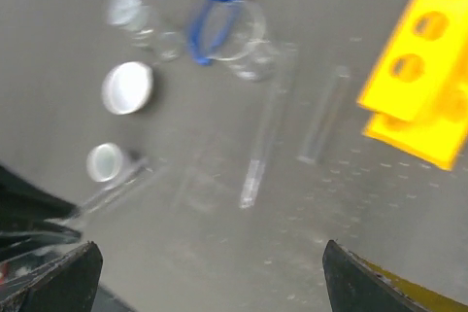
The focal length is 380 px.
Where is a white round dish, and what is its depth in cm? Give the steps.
Pixel: (127, 86)
Endpoints: (127, 62), (127, 113)
Apparent size = 113 - 62 = 51 px
Real size ~ 6.3 cm
Depth = focal length * real size / apparent size = 380 * 6.3 / 51 = 46.9 cm
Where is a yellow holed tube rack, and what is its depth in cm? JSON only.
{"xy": [461, 31], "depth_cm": 25.7}
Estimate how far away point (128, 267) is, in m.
0.471
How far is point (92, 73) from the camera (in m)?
0.522
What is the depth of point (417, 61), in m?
0.268
